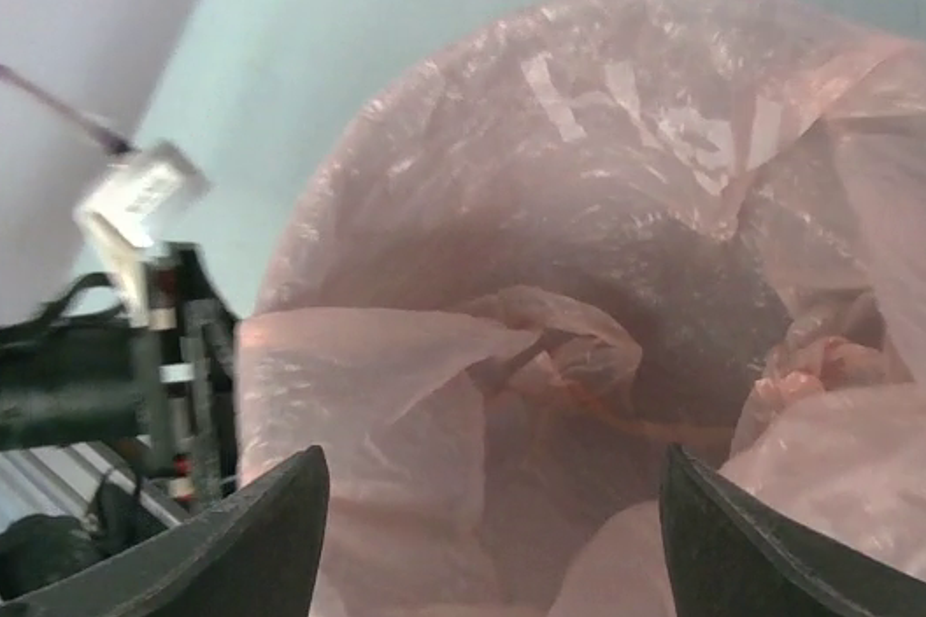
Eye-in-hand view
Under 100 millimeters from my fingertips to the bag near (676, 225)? no
